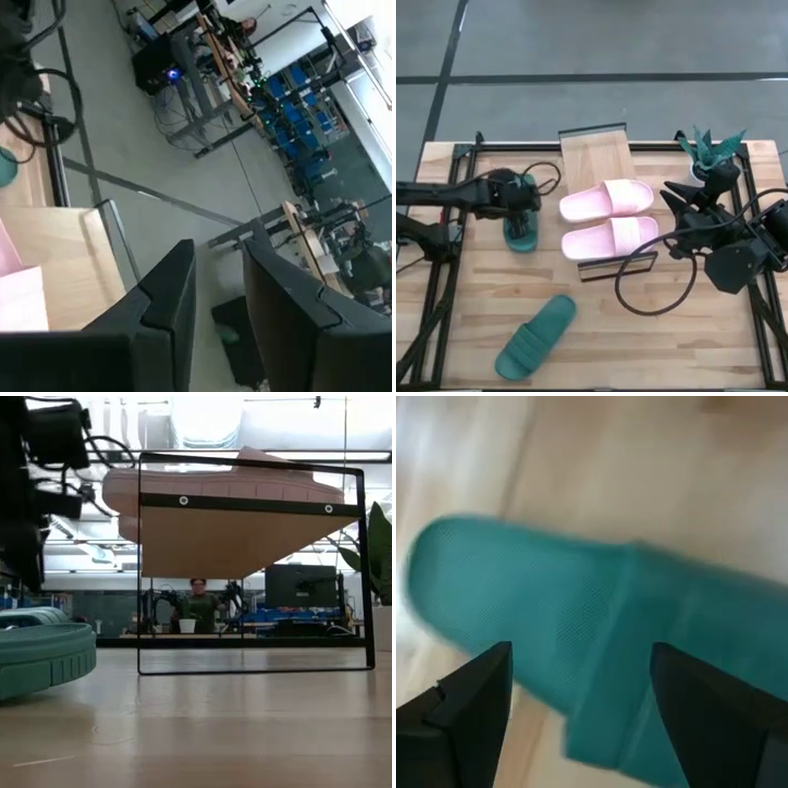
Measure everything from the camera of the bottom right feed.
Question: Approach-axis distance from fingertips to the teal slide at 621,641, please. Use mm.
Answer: 30 mm

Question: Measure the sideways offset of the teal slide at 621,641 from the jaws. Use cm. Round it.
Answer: Right by 2 cm

